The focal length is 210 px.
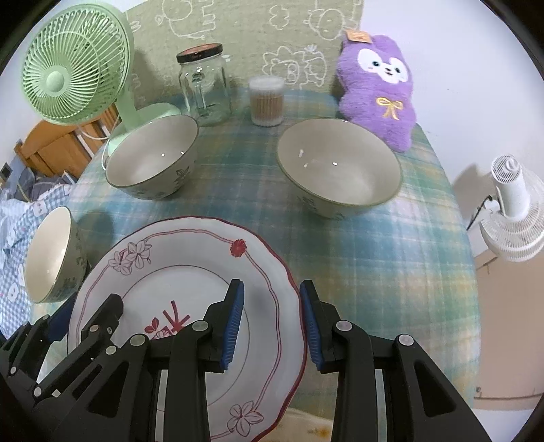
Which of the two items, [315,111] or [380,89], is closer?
[380,89]

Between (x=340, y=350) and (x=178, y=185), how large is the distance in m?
0.222

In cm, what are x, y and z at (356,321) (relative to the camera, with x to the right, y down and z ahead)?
(8.1, 8.3, 17.4)

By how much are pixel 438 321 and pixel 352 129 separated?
0.787 ft

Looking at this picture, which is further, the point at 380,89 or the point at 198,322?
the point at 380,89

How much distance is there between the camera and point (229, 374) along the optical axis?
0.361 feet

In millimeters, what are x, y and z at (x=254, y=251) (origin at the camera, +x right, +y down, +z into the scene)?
(-10, 11, 134)

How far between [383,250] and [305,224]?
0.093 meters

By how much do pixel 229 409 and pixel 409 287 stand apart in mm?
203

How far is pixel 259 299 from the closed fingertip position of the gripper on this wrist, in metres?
0.011

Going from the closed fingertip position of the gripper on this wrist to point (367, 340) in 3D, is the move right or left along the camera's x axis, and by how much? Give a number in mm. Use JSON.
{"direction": "right", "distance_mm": 35}

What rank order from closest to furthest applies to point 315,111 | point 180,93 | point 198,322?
point 198,322, point 315,111, point 180,93

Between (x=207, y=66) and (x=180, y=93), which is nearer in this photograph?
(x=207, y=66)

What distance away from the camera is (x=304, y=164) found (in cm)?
21.7

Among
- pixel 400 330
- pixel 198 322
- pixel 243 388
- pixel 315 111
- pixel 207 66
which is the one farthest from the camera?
pixel 315 111

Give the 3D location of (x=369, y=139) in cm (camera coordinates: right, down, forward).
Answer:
(11.0, -10.4, 19.8)

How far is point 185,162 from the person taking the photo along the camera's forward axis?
7.65 inches

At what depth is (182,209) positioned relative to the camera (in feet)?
0.779

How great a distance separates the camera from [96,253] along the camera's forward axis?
21.1 centimetres

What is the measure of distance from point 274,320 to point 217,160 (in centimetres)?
23.4

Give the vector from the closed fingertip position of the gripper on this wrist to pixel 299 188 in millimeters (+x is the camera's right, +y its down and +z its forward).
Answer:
(21, -71, 30)

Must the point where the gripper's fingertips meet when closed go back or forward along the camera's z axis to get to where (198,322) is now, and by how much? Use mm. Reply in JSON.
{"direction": "back", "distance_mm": 53}

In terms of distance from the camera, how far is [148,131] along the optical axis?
0.740 feet

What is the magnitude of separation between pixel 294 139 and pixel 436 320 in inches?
10.04

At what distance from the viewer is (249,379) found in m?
0.100

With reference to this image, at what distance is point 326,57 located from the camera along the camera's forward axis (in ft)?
0.922

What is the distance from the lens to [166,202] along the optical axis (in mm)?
243
